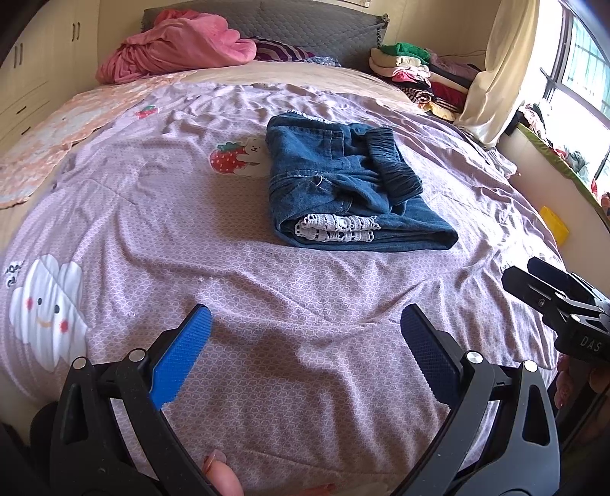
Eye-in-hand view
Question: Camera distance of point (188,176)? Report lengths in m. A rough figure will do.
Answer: 0.23 m

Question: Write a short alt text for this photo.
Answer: Folded denim with lace trim on a purple patterned bed, with black gripper jaws in the foreground.

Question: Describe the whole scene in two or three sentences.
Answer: A folded pair of blue denim bottoms with white lace trim lies on a bed covered in a light purple patterned sheet with cartoon prints. A pink bundle of fabric sits near the grey headboard, and a stack of folded clothes is on the far right side by a curtained window. Black gripper jaws with blue pads reach in from the bottom and right edges, with some fingertips showing.

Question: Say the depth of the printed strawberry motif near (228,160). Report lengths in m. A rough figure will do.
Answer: 0.25 m

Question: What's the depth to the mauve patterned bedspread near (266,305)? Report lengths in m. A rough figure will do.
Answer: 0.15 m

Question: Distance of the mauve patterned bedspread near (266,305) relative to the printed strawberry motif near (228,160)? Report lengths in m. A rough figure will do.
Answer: 0.18 m

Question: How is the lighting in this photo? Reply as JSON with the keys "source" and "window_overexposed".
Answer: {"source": "daylight from the window on the right", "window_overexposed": true}

